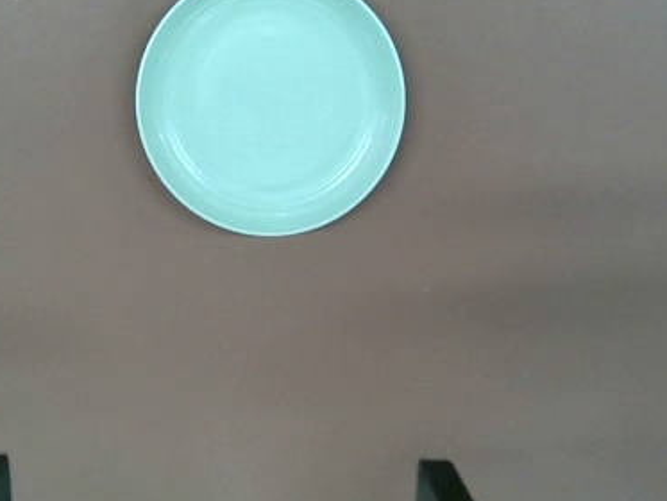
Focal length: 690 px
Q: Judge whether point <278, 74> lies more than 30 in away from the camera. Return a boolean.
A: False
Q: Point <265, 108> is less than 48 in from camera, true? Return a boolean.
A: True
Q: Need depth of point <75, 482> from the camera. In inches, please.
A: 24 in.
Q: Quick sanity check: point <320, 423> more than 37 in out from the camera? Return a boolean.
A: False
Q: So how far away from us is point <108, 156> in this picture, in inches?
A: 21 in.
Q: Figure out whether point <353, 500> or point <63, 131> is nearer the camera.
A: Point <63, 131>.
